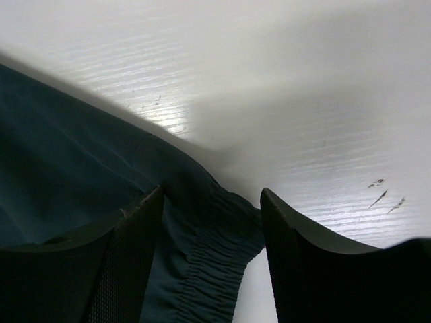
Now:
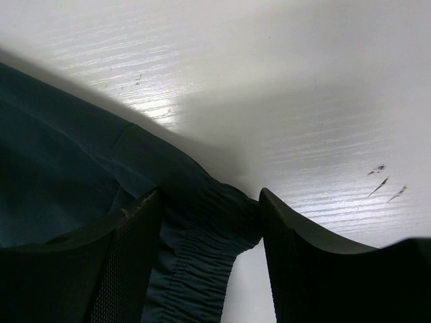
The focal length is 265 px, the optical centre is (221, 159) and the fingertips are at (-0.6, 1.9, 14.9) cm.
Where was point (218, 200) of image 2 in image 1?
[223, 204]
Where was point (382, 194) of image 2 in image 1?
[382, 206]
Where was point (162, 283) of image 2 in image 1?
[176, 287]
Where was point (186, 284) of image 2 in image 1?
[198, 289]
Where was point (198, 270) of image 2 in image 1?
[209, 276]
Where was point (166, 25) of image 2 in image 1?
[184, 52]
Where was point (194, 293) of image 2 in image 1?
[206, 298]
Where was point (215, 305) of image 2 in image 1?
[226, 311]
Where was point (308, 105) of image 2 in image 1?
[312, 123]
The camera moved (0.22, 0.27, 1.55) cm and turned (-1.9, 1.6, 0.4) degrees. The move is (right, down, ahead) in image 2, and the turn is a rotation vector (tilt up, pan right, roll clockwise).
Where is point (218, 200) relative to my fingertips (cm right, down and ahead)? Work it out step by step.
Same point in image 1: (223, 204)
Lens distortion: small
Corrected for the turn = (223, 204) rotated by (1.9, -1.6, -0.4) degrees = (216, 195)
Parallax in y = 195 - 200 = -5 px, too small to triangulate
Depth by eye: about 16.1 cm
Right of the camera = (x - centre x) * depth / focal length = (218 - 221) * 16.1 / 265 = -0.2 cm
Down from the camera = (y - centre y) * depth / focal length = (200 - 159) * 16.1 / 265 = 2.5 cm
From the fingertips = (right, down, depth) - fingertips = (-0.2, 2.5, 16.1) - (-0.6, 1.9, 14.9) = (0.4, 0.6, 1.2) cm
Is that point where the fingertips would close? maybe
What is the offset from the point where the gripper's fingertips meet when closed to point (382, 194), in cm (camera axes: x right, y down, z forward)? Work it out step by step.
Same point in image 1: (382, 206)
Lens distortion: small
Corrected for the turn = (382, 206) rotated by (1.9, -1.6, -0.4) degrees = (372, 195)
Parallax in x = 372 - 382 = -10 px
Pixels from centre = 372 - 221 = 151 px
Depth = (focal length * move right - pixels from centre * move ahead) / parallax = (265 * 0.22 - 151 * 1.55) / (-10) = (58.3 - 234.05) / (-10) = -175.75 / (-10) = 17.6 cm
Right of the camera = (x - centre x) * depth / focal length = (382 - 221) * 17.6 / 265 = 10.7 cm
Down from the camera = (y - centre y) * depth / focal length = (194 - 159) * 17.6 / 265 = 2.3 cm
From the fingertips = (right, down, depth) - fingertips = (10.7, 2.3, 17.6) - (-0.6, 1.9, 14.9) = (11.3, 0.4, 2.7) cm
Is that point where the fingertips would close? no
